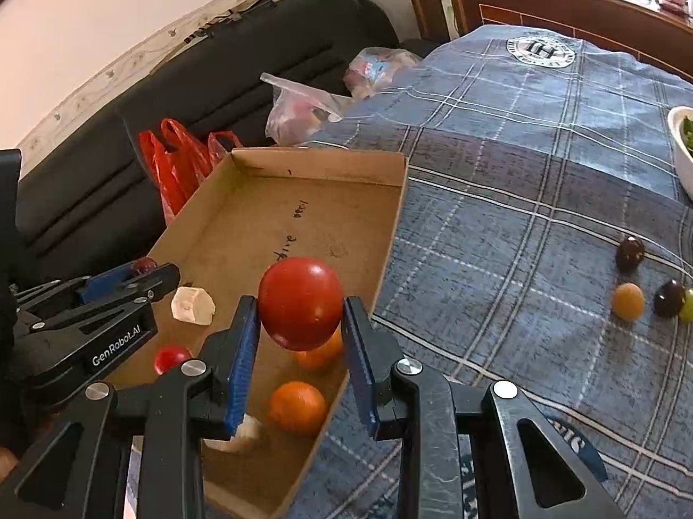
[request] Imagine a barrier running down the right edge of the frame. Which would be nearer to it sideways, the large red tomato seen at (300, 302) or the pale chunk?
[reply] the large red tomato
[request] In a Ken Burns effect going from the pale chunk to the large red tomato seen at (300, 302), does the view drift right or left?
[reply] right
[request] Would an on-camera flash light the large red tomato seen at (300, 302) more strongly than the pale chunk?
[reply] yes
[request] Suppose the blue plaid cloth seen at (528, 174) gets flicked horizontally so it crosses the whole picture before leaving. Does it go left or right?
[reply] left
